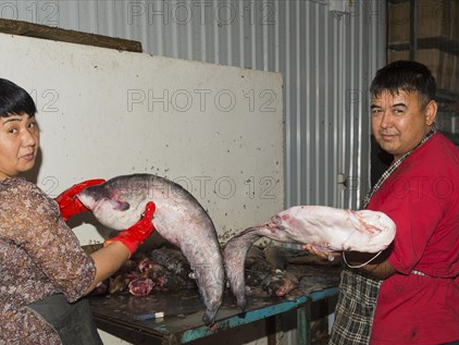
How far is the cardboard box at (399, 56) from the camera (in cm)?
633.6
